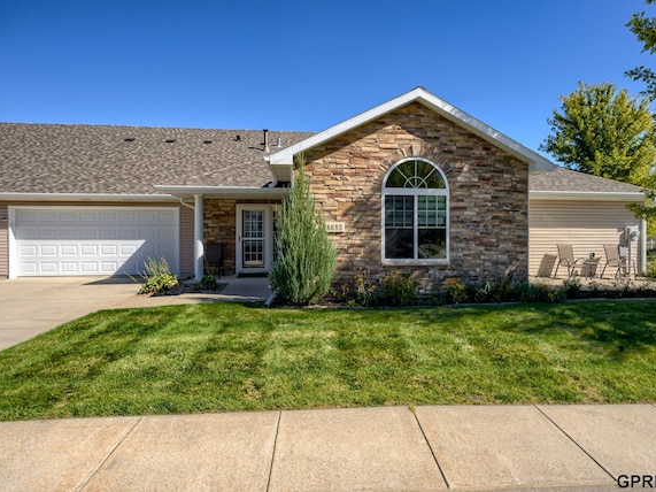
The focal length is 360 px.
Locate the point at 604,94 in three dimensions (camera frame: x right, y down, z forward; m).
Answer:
(16.36, -8.93, 21.04)

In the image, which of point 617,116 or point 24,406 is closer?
point 24,406

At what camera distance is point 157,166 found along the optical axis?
45.8ft

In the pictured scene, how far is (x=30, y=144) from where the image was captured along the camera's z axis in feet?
48.6

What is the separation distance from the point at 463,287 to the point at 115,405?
6.77 m

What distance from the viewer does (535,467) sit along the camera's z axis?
2647mm

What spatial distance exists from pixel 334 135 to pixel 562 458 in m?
6.82

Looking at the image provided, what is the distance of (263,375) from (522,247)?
712cm

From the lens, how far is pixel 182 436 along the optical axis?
3.04 meters

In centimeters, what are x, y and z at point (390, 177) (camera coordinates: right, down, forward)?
(145, -159, 828)

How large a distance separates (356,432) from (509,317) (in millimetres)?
4223

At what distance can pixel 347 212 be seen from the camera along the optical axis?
8203 millimetres

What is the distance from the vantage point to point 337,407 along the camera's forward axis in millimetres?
3540

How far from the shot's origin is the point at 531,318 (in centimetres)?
612

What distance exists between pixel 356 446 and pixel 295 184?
564cm

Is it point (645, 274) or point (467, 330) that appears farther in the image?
point (645, 274)

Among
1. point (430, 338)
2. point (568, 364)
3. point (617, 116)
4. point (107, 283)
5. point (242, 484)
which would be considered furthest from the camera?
point (617, 116)

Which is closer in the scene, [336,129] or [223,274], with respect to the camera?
[336,129]

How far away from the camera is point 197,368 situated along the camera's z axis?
14.3 ft

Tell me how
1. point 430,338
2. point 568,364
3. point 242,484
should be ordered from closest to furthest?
point 242,484 < point 568,364 < point 430,338

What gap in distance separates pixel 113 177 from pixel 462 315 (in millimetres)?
12804

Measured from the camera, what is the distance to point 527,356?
184 inches

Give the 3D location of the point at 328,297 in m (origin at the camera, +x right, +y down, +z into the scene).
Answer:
(0.00, 1.16, 8.08)
